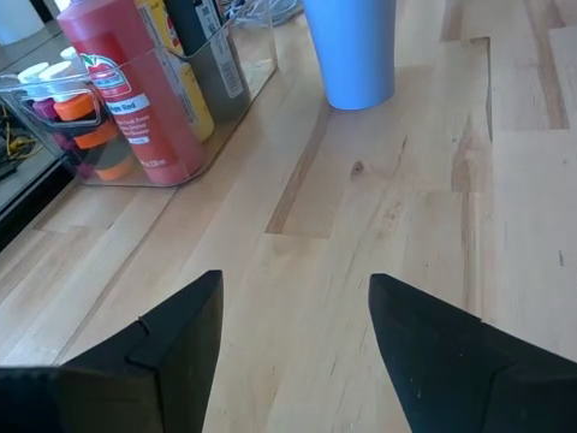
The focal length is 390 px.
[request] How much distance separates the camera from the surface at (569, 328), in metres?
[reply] Around 0.172 metres.
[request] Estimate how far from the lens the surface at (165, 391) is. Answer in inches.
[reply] Depth: 2.4 inches.
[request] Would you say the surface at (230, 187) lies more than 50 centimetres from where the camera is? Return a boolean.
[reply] False
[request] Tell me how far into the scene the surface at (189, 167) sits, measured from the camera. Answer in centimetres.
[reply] Roughly 30.9 centimetres from the viewpoint.
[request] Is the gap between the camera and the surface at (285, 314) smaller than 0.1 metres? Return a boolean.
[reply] False
